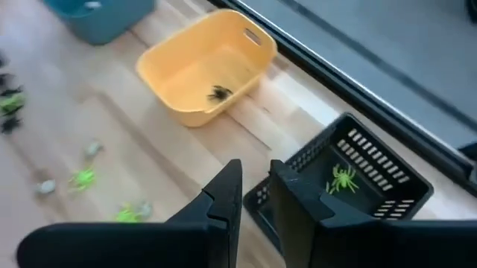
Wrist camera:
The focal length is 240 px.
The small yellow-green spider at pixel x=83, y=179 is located 25.1 centimeters from the end effector's fingertips.
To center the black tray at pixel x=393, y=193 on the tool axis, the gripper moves 15.9 centimeters to the right and 10.0 centimeters down.
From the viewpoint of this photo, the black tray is 26.1 centimeters away.
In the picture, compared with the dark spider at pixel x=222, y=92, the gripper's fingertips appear lower.
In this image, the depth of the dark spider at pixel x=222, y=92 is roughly 32.5 centimeters.
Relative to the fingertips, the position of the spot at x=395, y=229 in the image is lower.
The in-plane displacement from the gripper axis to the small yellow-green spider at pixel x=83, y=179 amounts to 18.6 centimeters to the left and 9.2 centimeters down.
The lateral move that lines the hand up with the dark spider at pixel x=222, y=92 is 3.1 centimeters to the left.
